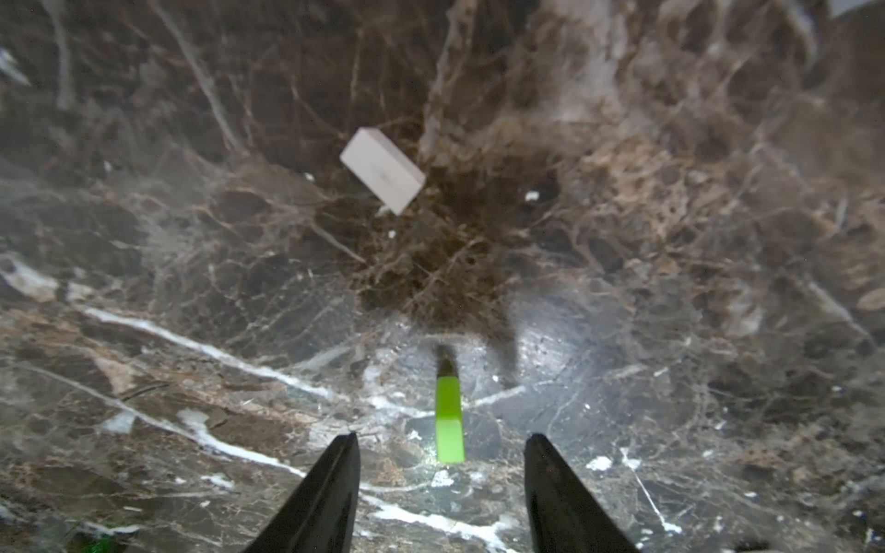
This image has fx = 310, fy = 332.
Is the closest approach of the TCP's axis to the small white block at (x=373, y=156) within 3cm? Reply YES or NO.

NO

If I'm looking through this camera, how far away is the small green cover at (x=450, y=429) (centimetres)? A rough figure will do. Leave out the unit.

9

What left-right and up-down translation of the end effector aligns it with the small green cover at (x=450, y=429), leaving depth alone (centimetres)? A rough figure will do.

right by 0, then up by 1

